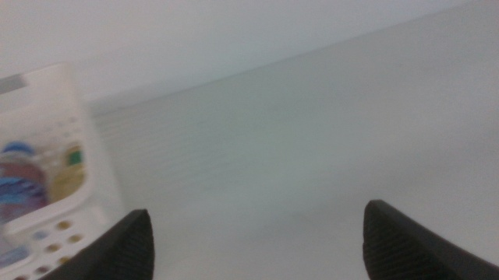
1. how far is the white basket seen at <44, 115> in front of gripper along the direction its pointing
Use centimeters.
Estimated 30.3 centimeters.
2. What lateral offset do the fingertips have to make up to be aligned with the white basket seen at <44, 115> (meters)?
It comes to 0.245 meters to the left.
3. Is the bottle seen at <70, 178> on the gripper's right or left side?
Left, judging by the image.
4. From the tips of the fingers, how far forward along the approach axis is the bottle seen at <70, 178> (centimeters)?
The bottle seen at <70, 178>: 28.0 centimeters.
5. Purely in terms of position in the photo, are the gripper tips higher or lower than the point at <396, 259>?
In the photo, the gripper tips appear higher than the point at <396, 259>.
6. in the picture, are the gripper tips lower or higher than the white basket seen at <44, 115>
The gripper tips are lower in the picture.
